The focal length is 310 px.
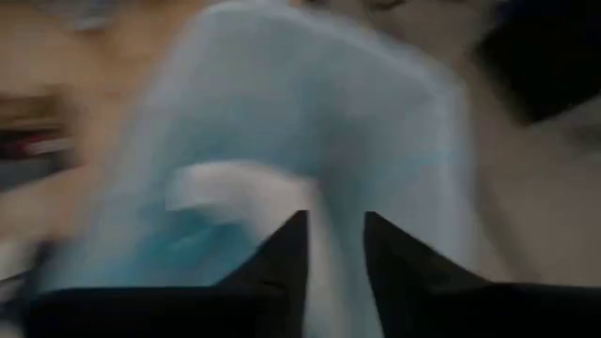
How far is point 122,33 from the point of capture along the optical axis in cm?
46.5

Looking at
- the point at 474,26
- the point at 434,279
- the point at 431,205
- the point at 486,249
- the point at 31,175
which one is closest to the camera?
the point at 434,279

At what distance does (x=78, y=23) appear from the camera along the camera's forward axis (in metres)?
0.45

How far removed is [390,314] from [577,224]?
2.25 metres

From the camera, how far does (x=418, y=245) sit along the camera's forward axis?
0.248ft

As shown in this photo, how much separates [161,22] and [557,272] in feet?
6.69

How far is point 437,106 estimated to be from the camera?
0.571 feet

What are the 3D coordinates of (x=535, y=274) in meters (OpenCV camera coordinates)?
(1.180, 0.527, 1.530)

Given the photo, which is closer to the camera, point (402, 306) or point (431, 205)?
point (402, 306)

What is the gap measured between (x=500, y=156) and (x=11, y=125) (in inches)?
77.60

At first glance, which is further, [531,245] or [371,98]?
[531,245]

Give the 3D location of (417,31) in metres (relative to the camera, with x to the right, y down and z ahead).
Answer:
(0.671, -0.813, 1.774)

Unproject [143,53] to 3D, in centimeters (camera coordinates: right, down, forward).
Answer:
(-24.4, -18.0, 46.5)

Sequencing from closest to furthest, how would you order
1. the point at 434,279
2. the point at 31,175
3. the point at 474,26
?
the point at 434,279, the point at 31,175, the point at 474,26

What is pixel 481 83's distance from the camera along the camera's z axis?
5.923 ft

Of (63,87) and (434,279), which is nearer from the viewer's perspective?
(434,279)

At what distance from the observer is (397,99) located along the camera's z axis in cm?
18.7

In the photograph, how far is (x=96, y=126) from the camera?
417 millimetres

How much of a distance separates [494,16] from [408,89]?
2.40 meters

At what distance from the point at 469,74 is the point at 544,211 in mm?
876

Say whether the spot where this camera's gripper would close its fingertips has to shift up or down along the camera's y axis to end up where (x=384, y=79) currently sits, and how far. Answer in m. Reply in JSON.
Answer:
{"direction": "up", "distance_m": 0.076}

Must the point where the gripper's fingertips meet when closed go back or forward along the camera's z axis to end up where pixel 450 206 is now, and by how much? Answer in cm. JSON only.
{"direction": "forward", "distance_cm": 5.1}

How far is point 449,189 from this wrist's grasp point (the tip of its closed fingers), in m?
0.09

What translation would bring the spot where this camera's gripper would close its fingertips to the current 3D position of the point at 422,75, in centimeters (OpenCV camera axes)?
(6.1, -7.5, 7.2)

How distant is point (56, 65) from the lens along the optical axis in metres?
0.43

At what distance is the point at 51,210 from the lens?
375 mm

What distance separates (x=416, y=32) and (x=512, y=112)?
0.75 metres
